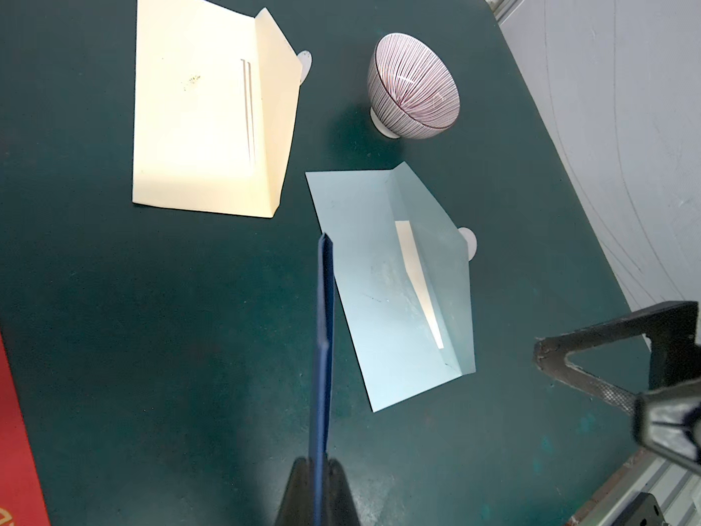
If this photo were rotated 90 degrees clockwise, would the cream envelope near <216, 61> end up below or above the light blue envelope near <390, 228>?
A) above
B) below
A
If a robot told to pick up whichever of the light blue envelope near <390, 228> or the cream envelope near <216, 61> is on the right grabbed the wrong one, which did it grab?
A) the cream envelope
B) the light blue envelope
A
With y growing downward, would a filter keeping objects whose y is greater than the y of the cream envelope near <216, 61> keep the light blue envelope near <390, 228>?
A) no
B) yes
B
